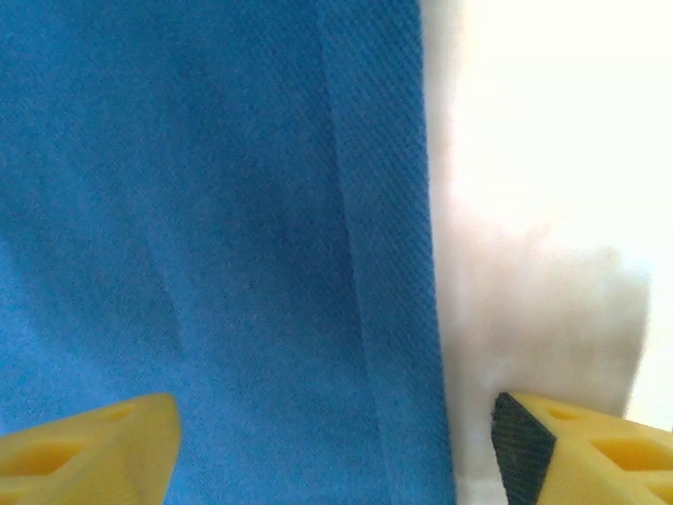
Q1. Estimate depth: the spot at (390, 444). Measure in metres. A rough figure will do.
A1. 0.10

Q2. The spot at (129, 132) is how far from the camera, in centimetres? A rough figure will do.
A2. 9

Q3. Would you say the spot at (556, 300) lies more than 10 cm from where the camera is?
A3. no

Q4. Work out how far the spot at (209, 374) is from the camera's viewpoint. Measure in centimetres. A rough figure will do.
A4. 11

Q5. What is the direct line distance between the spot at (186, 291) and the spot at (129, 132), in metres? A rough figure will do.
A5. 0.04

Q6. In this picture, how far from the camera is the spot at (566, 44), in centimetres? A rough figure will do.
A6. 7

